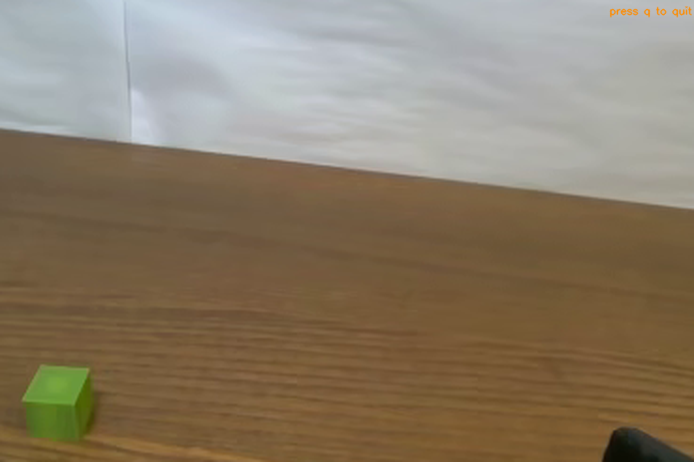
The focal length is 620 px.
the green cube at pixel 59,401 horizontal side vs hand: Left
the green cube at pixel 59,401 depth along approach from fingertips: 16.4 cm
